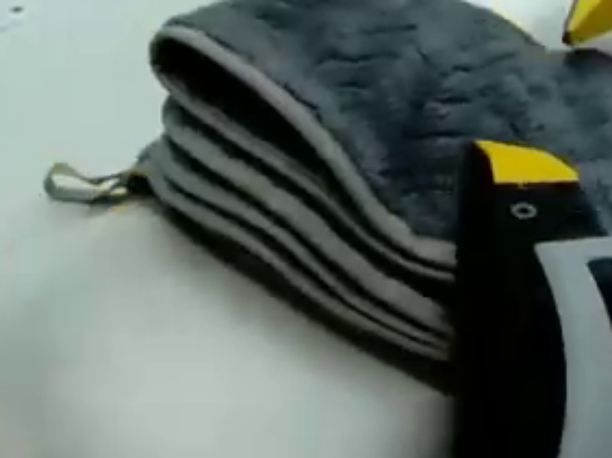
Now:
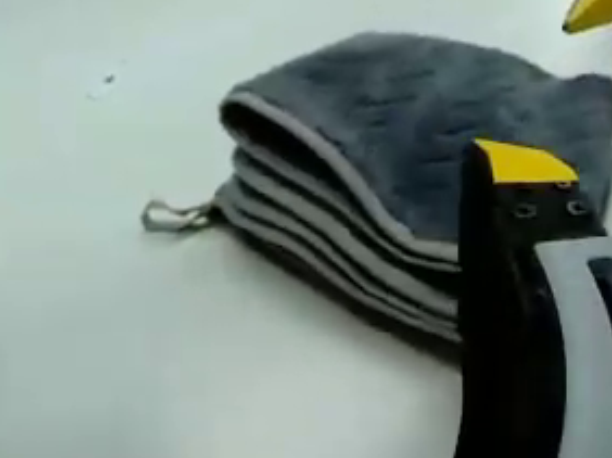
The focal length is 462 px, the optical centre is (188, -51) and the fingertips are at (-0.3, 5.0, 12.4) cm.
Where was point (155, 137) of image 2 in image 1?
[64, 84]
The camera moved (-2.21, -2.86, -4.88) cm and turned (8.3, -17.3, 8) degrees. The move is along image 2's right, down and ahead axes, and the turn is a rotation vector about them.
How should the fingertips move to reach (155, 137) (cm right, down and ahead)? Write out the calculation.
Same point in image 1: (64, 84)
Lens distortion: too large to triangulate
Depth by eye ≈ 32.8 cm
Right of the camera ≈ -2.5 cm
Down from the camera ≈ 14.2 cm
Offset = (right, down, depth) − fingertips = (-2.5, 14.2, 32.8) − (-0.3, 5.0, 12.4) = (-2.2, 9.2, 20.4) cm
Between the fingers? no
